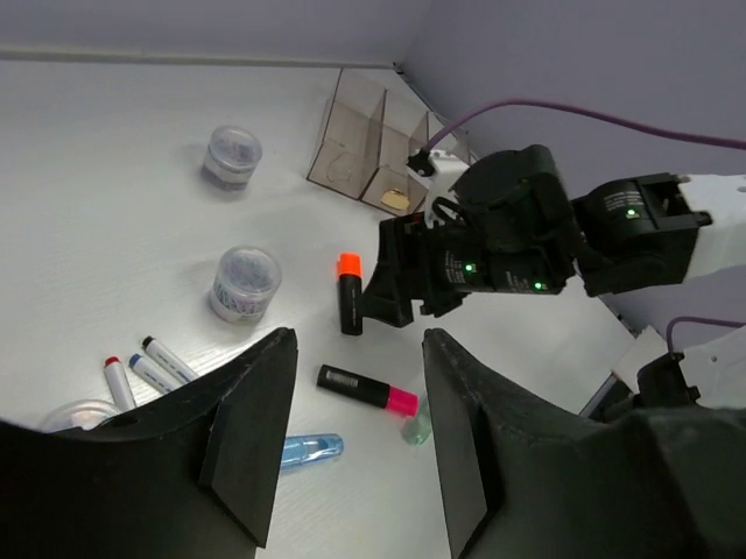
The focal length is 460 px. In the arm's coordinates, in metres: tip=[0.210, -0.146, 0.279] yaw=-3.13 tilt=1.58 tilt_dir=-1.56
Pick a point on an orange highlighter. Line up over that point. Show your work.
Orange highlighter: pixel (347, 267)
Where the gripper would land: (209, 519)
Gap right in the image: about 0.095 m
Gap up in the image: about 0.278 m
Image right, in the arm's axes = (cos(yaw), sin(yaw)) = (cos(-3.13), sin(-3.13)) = (-1.000, -0.012)
Image up, in the arm's axes = (-sin(yaw), cos(yaw)) = (0.012, -1.000)
Move = gap right * image right + gap up * image up = 0.095 * (-1.000, -0.012) + 0.278 * (0.012, -1.000) = (-0.092, -0.279) m
Goal = tip + move = (0.210, -0.146) + (-0.092, -0.279) = (0.118, -0.425) m
Distance to move = sqrt((-0.092)^2 + (-0.279)^2) = 0.294 m
Lined up before the move (within 0.02 m)? 0.294 >= 0.02, so no
